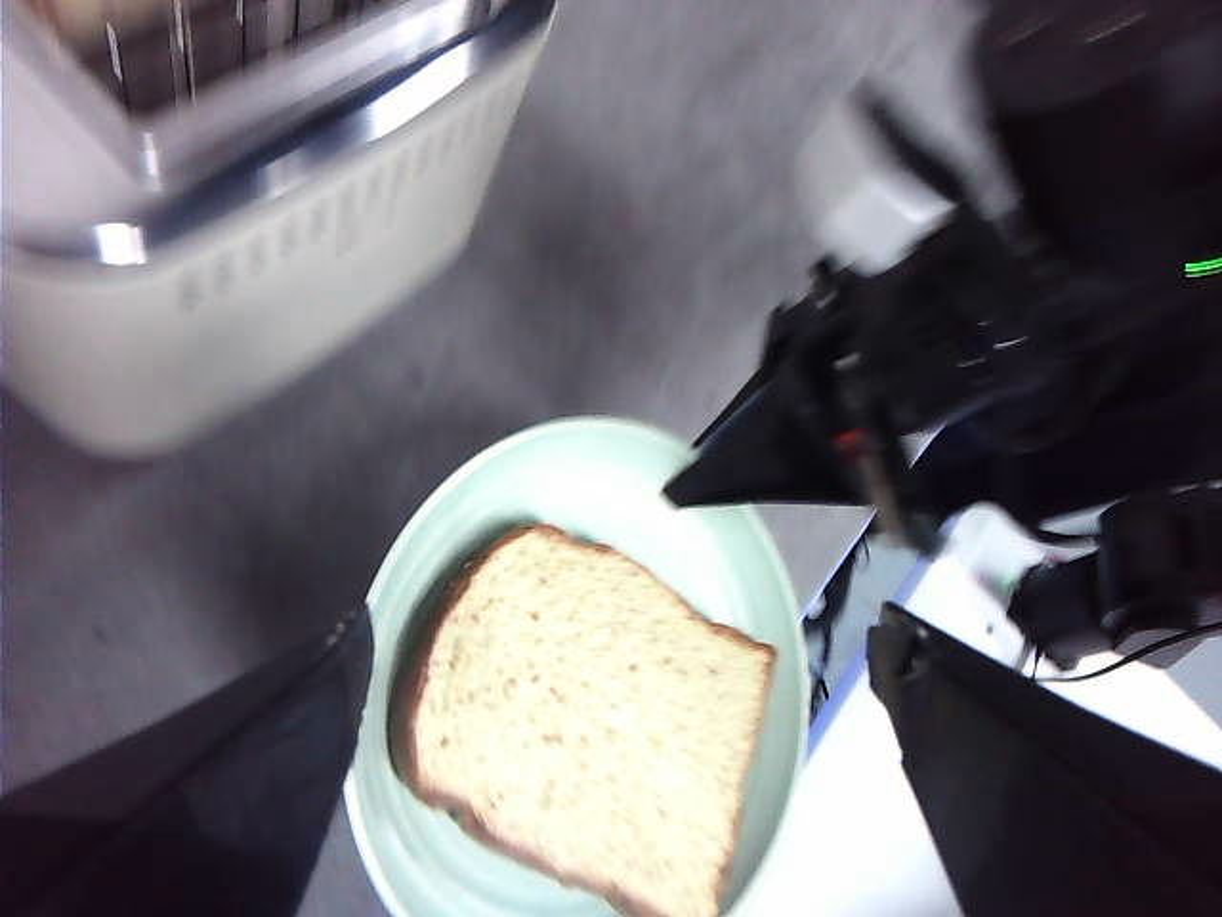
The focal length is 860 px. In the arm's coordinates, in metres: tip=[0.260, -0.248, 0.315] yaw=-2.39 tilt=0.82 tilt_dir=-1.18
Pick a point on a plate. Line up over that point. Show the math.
Plate: pixel (587, 476)
Spot straight below the gripper: (453, 728)
Gap right in the picture ≈ 0.047 m
Gap up in the picture ≈ 0.094 m
Picture right, in the arm's axes = (cos(yaw), sin(yaw)) = (cos(-2.39), sin(-2.39)) = (-0.731, -0.683)
Picture up, in the arm's axes = (-sin(yaw), cos(yaw)) = (0.683, -0.731)
Move = gap right × picture right + gap up × picture up = 0.047 × (-0.731, -0.683) + 0.094 × (0.683, -0.731) = (0.030, -0.101) m
Goal = tip + move = (0.260, -0.248) + (0.030, -0.101) = (0.290, -0.349) m
Distance to move = √(0.030² + (-0.101)²) = 0.105 m
Already lined up (within 0.02 m)? 0.105 ≥ 0.02, so no
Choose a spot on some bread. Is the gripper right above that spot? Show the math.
Bread: pixel (575, 711)
Spot straight below the gripper: (453, 728)
Gap right in the picture ≈ 0.038 m
Gap up in the picture ≈ 0.006 m
Picture right, in the arm's axes = (cos(yaw), sin(yaw)) = (cos(-2.39), sin(-2.39)) = (-0.731, -0.683)
Picture up, in the arm's axes = (-sin(yaw), cos(yaw)) = (0.683, -0.731)
Move = gap right × picture right + gap up × picture up = 0.038 × (-0.731, -0.683) + 0.006 × (0.683, -0.731) = (-0.024, -0.030) m
Goal = tip + move = (0.260, -0.248) + (-0.024, -0.030) = (0.236, -0.278) m
Distance to move = √((-0.024)² + (-0.030)²) = 0.038 m
Lined up (within 0.02 m)? 0.038 ≥ 0.02, so no
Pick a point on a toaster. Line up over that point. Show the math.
Toaster: pixel (239, 176)
Spot straight below the gripper: (453, 728)
Gap right in the picture ≈ -0.083 m
Gap up in the picture ≈ 0.166 m
Picture right, in the arm's axes = (cos(yaw), sin(yaw)) = (cos(-2.39), sin(-2.39)) = (-0.731, -0.683)
Picture up, in the arm's axes = (-sin(yaw), cos(yaw)) = (0.683, -0.731)
Move = gap right × picture right + gap up × picture up = -0.083 × (-0.731, -0.683) + 0.166 × (0.683, -0.731) = (0.174, -0.065) m
Goal = tip + move = (0.260, -0.248) + (0.174, -0.065) = (0.434, -0.313) m
Distance to move = √(0.174² + (-0.065)²) = 0.186 m
Already lined up (within 0.02 m)? 0.186 ≥ 0.02, so no
